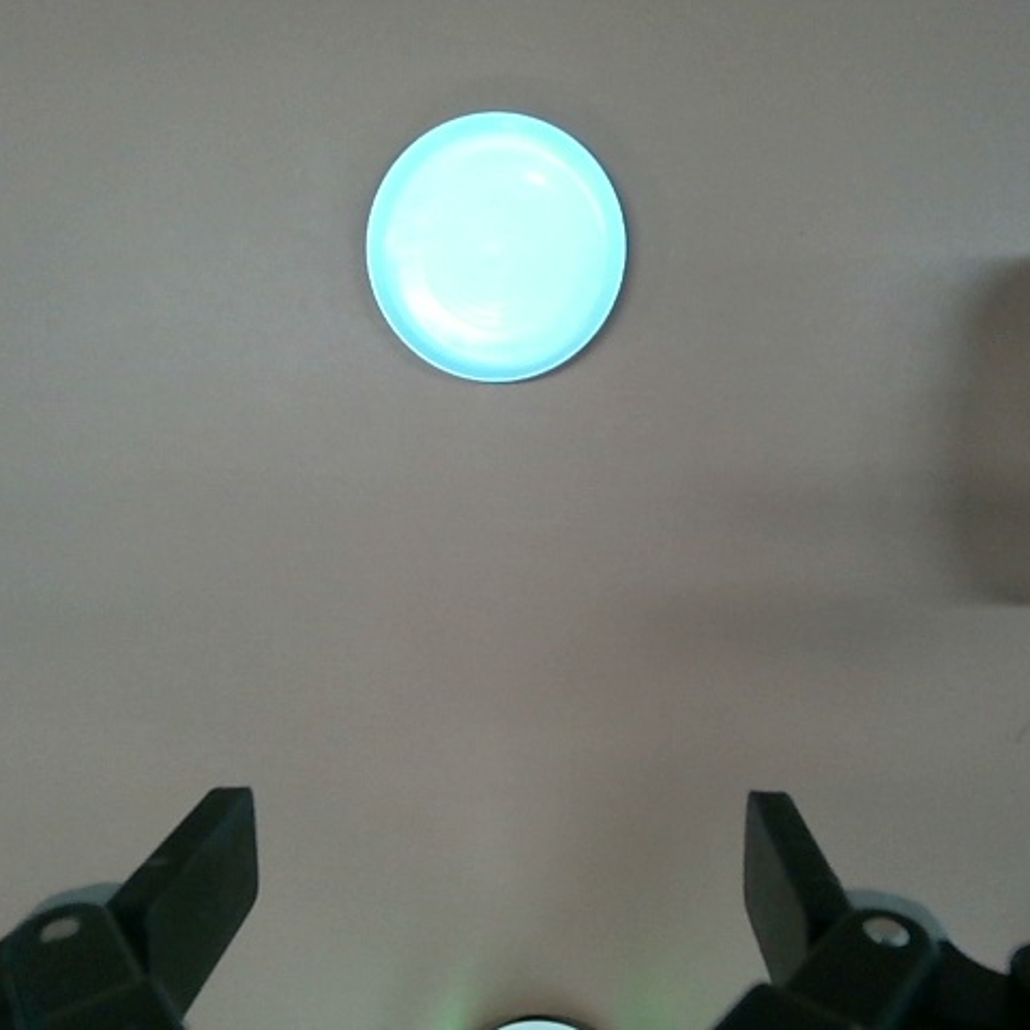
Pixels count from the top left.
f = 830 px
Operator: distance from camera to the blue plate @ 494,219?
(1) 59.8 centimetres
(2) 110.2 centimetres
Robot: (1)
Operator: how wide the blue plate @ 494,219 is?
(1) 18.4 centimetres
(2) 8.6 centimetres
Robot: (1)
